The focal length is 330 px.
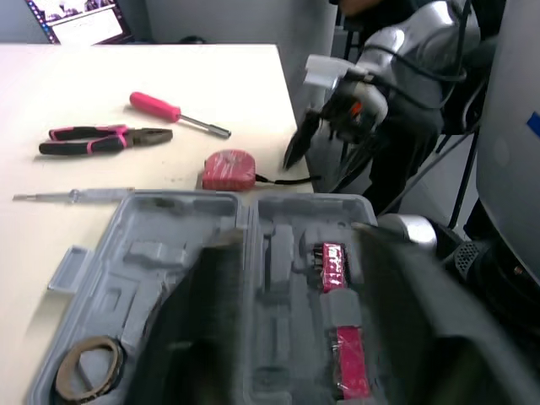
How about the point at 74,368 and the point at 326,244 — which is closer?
the point at 74,368

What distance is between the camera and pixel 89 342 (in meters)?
0.227

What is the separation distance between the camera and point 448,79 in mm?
332

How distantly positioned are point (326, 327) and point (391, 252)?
0.190 metres

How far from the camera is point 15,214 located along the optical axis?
0.328 metres

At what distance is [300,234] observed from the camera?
0.312m

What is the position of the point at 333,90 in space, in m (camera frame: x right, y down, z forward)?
(0.062, -0.113, 0.333)

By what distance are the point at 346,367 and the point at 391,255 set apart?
178mm

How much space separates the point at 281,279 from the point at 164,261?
0.327 feet

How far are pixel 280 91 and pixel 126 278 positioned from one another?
0.381 m

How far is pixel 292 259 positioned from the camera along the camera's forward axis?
286mm

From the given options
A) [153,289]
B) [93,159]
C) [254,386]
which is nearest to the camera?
[254,386]

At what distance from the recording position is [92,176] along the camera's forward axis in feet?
1.227

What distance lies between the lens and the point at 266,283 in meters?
0.270

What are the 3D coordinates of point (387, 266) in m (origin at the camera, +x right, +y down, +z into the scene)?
(0.026, 0.014, 0.075)

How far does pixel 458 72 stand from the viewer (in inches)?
12.89

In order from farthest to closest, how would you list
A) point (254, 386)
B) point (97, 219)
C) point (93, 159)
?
point (93, 159)
point (97, 219)
point (254, 386)

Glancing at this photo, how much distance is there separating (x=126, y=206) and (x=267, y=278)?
0.156 meters

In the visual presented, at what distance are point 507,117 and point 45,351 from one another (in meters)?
0.346

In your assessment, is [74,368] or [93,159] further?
[93,159]

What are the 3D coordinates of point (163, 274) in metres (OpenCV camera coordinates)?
(-0.090, 0.060, 0.273)

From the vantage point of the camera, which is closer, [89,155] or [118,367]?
[118,367]

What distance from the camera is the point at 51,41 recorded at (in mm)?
866
